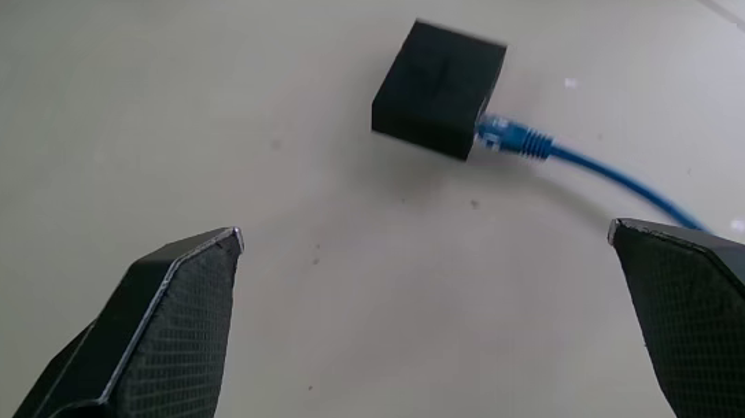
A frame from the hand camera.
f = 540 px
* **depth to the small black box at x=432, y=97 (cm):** 22
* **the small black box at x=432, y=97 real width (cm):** 4
